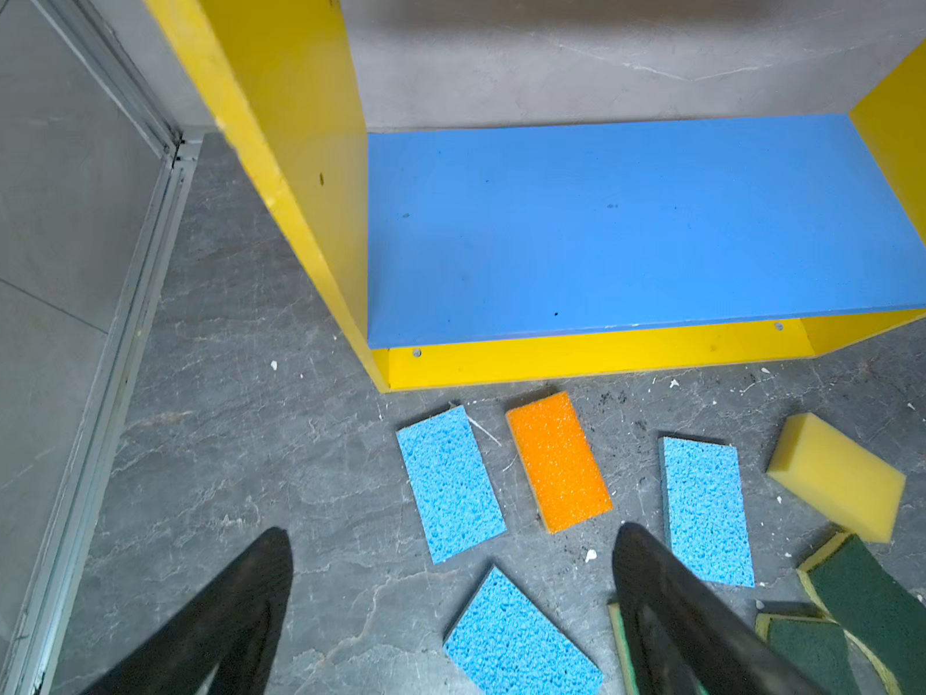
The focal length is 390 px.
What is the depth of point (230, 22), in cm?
10.8
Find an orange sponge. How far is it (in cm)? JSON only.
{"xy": [561, 467], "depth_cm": 38.5}
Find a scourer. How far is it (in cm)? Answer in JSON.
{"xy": [885, 618], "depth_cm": 34.8}
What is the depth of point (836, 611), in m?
0.350
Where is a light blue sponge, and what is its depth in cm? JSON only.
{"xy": [707, 527], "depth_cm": 37.5}
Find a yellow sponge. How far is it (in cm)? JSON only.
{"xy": [823, 467], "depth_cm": 38.3}
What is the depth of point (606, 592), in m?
0.365
